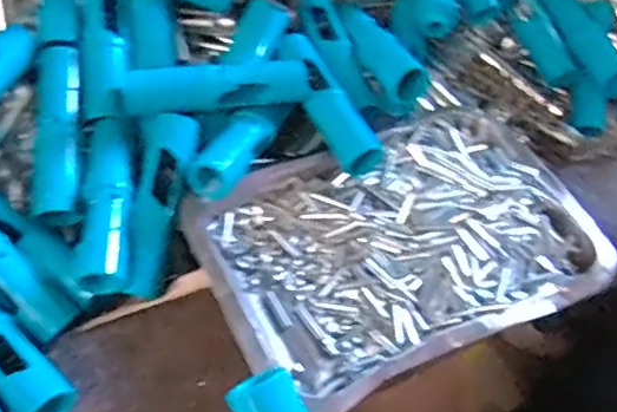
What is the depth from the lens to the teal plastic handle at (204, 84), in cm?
44.9
